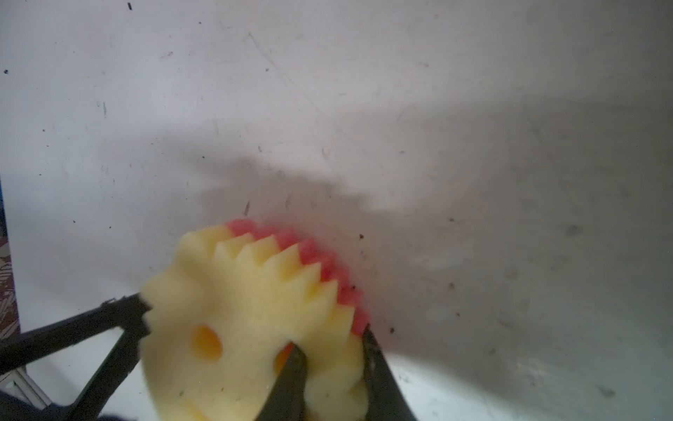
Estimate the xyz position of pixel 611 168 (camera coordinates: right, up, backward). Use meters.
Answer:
(0.082, 0.011, -0.070)

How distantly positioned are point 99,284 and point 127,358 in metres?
0.158

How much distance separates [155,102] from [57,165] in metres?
0.171

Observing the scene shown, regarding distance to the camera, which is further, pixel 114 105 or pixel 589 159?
pixel 114 105

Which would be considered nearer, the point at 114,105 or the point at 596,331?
the point at 596,331

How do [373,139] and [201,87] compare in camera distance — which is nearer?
[373,139]

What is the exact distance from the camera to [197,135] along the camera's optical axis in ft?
0.459

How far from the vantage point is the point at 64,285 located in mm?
251

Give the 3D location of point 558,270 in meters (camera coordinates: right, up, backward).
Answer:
(0.073, -0.020, -0.078)

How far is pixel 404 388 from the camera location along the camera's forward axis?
0.104 metres

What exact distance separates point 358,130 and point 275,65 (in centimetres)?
5.2

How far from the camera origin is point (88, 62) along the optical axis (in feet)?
0.608

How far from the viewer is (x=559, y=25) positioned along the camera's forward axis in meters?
0.071

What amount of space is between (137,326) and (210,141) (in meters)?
0.093

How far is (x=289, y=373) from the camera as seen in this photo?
71 mm

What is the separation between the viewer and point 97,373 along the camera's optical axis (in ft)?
0.355

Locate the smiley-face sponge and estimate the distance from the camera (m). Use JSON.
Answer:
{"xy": [247, 320], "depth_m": 0.085}

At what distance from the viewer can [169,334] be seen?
0.098 m
